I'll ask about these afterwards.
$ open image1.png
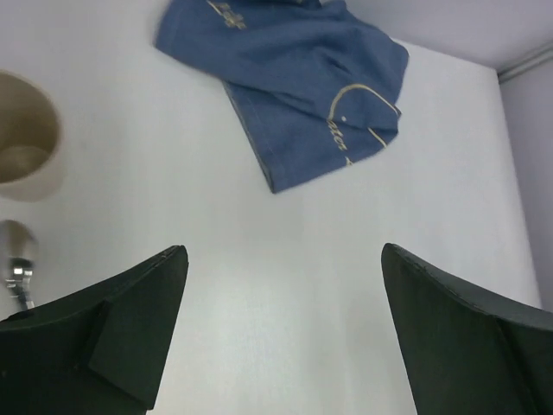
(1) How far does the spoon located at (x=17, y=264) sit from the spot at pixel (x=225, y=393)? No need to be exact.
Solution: About 26 cm.
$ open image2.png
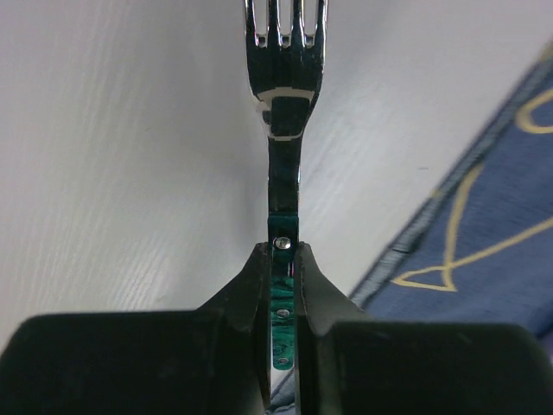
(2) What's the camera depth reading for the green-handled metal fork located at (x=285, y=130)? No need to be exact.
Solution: About 11 cm.
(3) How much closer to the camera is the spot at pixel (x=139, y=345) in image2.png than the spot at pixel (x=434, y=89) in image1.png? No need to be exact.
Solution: 64 cm.
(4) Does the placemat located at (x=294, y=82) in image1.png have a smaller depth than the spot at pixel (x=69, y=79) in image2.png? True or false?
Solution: False.
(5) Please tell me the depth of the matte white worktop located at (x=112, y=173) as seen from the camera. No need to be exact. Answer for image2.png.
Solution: About 15 cm.
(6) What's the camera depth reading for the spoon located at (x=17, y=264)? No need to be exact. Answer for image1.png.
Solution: About 32 cm.
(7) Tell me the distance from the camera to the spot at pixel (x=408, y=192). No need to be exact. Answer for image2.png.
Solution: About 18 cm.
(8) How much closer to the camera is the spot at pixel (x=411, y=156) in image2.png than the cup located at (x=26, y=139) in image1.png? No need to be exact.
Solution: 16 cm.
